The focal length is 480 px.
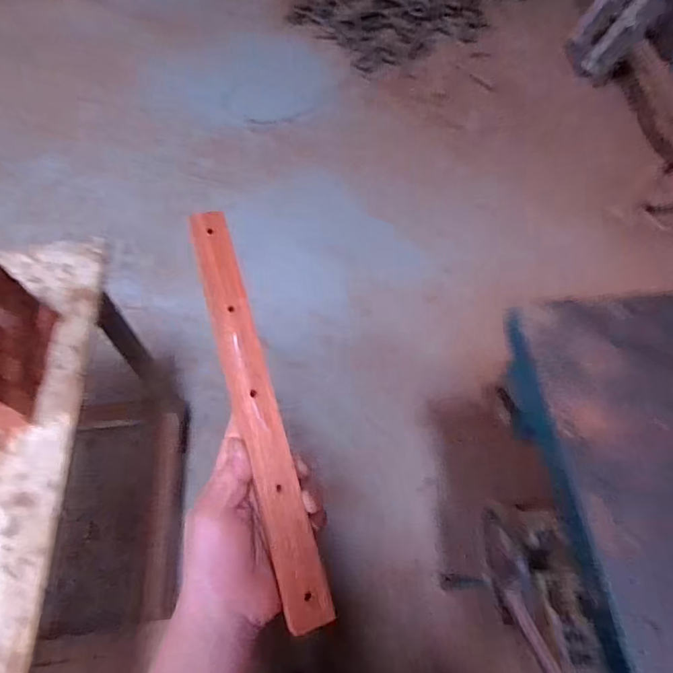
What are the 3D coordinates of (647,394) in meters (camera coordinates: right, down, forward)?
(0.384, 0.072, 0.595)

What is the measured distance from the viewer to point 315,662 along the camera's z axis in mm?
1206

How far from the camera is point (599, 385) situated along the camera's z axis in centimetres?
60.1

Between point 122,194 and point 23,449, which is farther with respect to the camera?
point 122,194

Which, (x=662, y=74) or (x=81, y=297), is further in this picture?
(x=662, y=74)

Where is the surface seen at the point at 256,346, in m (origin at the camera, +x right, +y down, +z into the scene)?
(-0.063, 0.008, 0.379)

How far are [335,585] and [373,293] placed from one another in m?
0.934

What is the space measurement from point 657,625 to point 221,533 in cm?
44.4

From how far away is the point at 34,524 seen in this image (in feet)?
1.870

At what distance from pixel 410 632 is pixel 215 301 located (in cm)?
117.4

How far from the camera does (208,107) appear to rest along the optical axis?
222.4cm

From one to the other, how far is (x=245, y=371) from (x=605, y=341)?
1.613ft

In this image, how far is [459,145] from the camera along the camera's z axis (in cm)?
218.2

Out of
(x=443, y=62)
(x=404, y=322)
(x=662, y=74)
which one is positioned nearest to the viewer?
(x=404, y=322)

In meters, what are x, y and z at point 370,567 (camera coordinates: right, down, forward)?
(0.091, 0.618, 1.288)

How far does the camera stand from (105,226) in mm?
1937

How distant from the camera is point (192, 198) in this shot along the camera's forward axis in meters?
2.007

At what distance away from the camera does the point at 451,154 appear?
2.218 metres

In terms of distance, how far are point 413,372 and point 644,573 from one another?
1.030 meters

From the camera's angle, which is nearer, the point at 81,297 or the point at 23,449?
the point at 23,449

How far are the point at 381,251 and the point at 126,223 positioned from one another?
3.425ft

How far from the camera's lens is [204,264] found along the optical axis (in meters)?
0.394

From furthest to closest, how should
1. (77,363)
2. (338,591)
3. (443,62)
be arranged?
(443,62) → (338,591) → (77,363)
